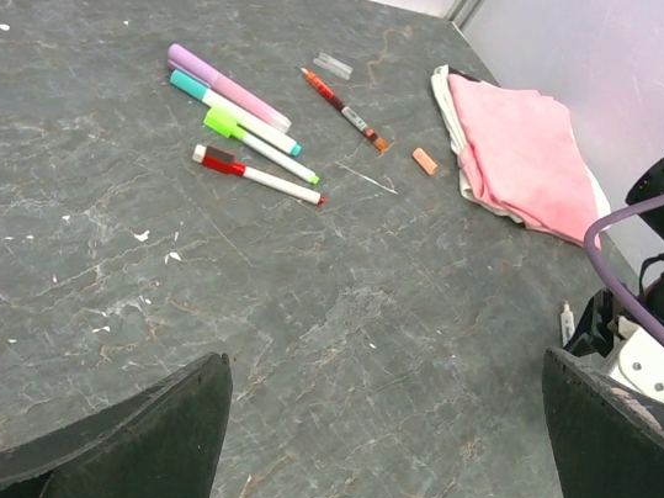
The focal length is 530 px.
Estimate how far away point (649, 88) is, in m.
0.704
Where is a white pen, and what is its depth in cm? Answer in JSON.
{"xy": [216, 159], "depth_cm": 42.3}
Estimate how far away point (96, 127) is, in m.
0.391
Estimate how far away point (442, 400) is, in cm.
42.7
